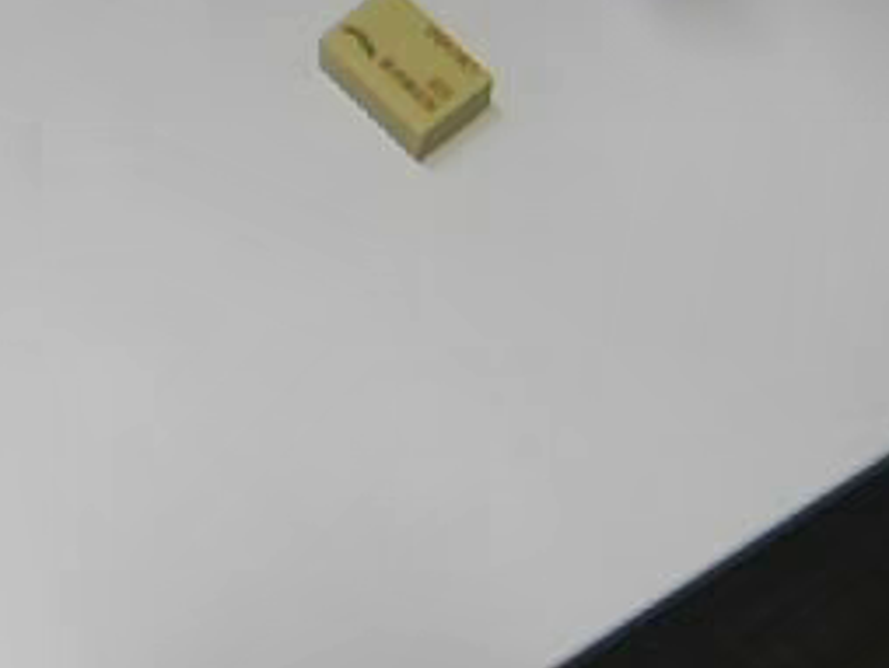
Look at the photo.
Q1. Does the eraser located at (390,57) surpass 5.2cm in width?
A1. No

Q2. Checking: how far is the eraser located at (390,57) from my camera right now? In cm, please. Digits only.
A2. 35.2

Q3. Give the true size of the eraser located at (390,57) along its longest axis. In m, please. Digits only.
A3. 0.033

